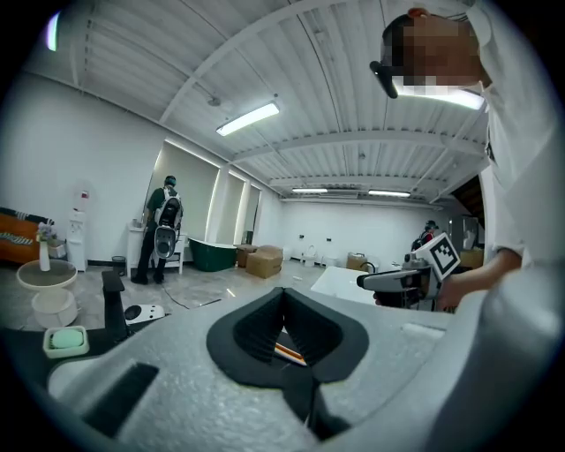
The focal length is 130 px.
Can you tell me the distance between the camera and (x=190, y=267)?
2.55 meters

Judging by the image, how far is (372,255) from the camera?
400.7cm

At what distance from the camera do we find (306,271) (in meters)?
4.01

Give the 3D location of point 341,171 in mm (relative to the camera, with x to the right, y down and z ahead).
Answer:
(1581, -1394, 3317)

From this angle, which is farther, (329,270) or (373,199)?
(373,199)

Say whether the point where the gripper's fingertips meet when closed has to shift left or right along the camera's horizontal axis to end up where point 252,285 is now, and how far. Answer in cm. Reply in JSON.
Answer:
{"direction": "left", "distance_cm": 60.7}

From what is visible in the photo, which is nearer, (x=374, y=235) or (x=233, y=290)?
(x=233, y=290)

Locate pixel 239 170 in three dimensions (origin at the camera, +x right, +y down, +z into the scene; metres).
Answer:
(-1.310, -1.589, 3.794)

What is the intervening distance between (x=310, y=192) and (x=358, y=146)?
2690mm

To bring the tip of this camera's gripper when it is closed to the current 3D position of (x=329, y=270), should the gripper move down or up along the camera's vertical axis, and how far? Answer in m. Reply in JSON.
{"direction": "down", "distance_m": 0.748}

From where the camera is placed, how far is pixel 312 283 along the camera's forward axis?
3.02 m

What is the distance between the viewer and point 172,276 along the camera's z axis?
1884mm

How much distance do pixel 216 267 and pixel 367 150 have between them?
13.317 ft

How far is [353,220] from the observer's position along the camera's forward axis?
4344mm

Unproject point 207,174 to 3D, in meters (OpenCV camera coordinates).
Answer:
(-1.916, -1.233, 3.000)

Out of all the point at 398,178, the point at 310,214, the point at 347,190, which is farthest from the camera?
the point at 310,214

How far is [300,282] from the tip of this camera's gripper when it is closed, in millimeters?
3243

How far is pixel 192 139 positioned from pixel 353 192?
15.153ft

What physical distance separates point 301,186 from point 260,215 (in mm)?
1795

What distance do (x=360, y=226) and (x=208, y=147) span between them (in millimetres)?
5038

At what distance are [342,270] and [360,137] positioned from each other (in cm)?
230.4

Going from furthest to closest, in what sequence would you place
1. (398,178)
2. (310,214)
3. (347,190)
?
1. (310,214)
2. (347,190)
3. (398,178)

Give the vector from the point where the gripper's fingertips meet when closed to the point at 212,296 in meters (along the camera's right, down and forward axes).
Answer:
(-1.067, 1.049, 1.610)

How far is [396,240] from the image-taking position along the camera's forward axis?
12.046 ft

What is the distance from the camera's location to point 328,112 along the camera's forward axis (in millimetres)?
1598

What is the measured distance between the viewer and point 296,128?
2082 mm
